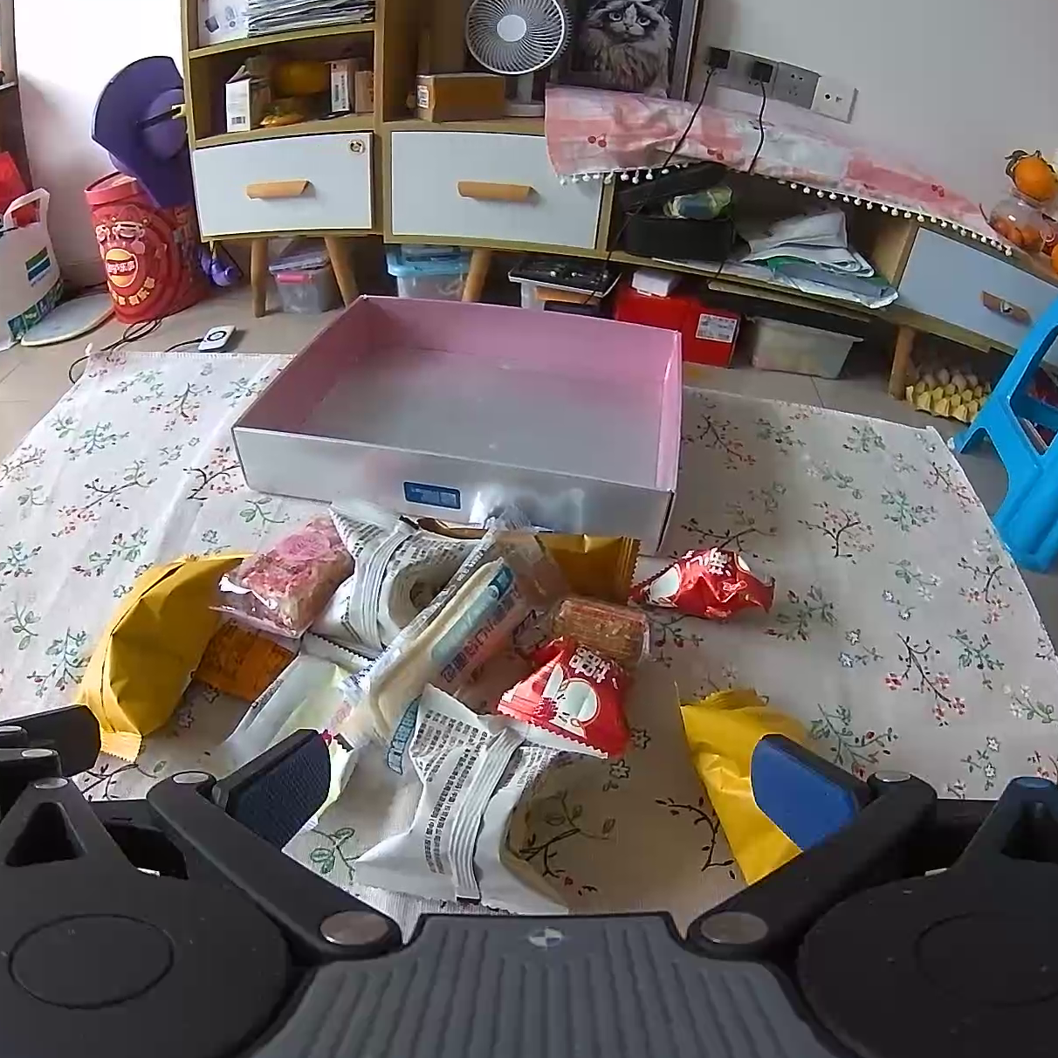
Question: If you cropped inward from the right edge of this photo, which would be cut off first, the blue plastic stool at 1047,523 or the red crinkled packet at 712,582?
Answer: the blue plastic stool

Question: If the blue plastic stool at 1047,523 slides right in the image, does the sideways gap between it and the red crinkled packet at 712,582 get smaller?
Answer: no

